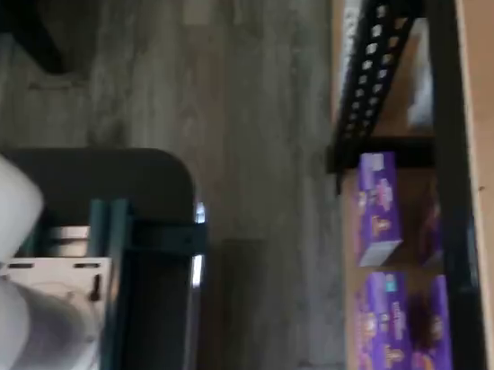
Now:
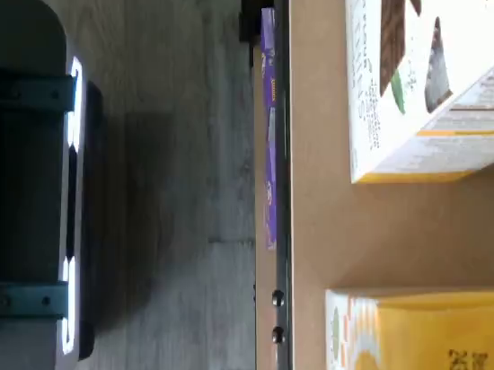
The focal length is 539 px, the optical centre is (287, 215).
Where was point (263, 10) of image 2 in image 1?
[363, 157]
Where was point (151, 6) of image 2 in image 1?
[247, 144]
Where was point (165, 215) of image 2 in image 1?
[257, 338]
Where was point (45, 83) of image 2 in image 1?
[179, 230]
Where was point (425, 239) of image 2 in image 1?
out of view
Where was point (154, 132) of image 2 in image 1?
[248, 257]
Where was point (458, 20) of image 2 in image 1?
out of view
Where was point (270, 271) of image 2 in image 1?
out of view
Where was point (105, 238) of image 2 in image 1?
[200, 360]
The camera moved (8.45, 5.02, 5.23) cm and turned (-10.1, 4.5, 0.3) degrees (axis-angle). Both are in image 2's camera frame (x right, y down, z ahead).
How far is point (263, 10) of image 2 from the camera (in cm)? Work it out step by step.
Match in image 1: (363, 157)
Lens distortion: small
Without the rotation = (363, 157) rotated by (10.1, -4.5, -0.3) degrees = (321, 59)
Parallax in x = 321 - 263 = 58 px
Pixels from centre = 321 - 287 = 34 px
Depth = (focal length * move right - pixels from centre * move ahead) / parallax = (539 * 8.45 - 34 * 5.23) / 58 = (4554.55 - 177.82) / 58 = 4376.73 / 58 = 75.5 cm
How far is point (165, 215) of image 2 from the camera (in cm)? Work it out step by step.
Match in image 1: (257, 338)
Lens distortion: small
Without the rotation = (257, 338) rotated by (10.1, -4.5, -0.3) degrees = (216, 242)
Parallax in x = 216 - 165 = 51 px
Pixels from centre = 216 - 287 = -71 px
Depth = (focal length * move right - pixels from centre * move ahead) / parallax = (539 * 8.45 - (-71) * 5.23) / 51 = (4554.55 - (-371.33)) / 51 = 4925.88 / 51 = 96.6 cm
